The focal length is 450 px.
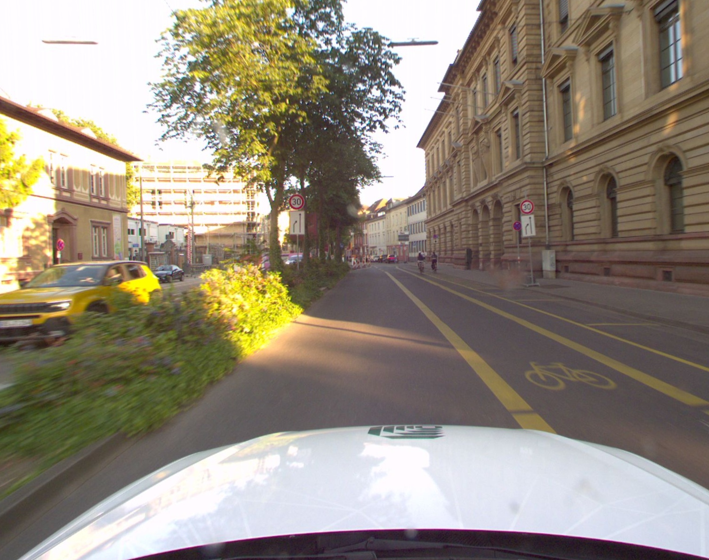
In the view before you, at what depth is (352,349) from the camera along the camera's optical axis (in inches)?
289

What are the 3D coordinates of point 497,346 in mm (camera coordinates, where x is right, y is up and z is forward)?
(2338, -1051, 7186)

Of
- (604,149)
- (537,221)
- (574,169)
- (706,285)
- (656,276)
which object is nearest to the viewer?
(706,285)

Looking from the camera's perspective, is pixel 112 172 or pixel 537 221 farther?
pixel 112 172

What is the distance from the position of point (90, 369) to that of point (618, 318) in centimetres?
993

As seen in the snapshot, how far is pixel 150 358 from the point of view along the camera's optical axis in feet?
16.4

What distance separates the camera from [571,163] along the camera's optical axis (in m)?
19.2

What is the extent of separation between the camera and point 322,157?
20.3 meters

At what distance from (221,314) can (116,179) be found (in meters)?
36.0

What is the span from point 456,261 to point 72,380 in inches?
1434

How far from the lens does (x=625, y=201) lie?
15.4 m

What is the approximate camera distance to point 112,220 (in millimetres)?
37520

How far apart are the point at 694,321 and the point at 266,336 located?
8282 mm

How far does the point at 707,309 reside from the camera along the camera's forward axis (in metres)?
9.56

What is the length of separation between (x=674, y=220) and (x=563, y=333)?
8.94 m

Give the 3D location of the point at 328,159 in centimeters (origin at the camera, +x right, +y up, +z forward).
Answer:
(-104, 532, 2009)

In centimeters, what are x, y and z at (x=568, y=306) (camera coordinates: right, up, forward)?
(601, -72, 1216)

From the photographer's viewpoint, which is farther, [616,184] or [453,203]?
[453,203]

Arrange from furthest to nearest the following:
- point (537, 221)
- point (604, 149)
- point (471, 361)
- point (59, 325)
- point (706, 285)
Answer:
point (537, 221) > point (604, 149) > point (706, 285) > point (59, 325) > point (471, 361)

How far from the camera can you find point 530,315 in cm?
1052

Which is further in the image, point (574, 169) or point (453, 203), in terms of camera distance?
point (453, 203)

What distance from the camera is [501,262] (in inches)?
1150

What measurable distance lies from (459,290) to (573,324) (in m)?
8.87
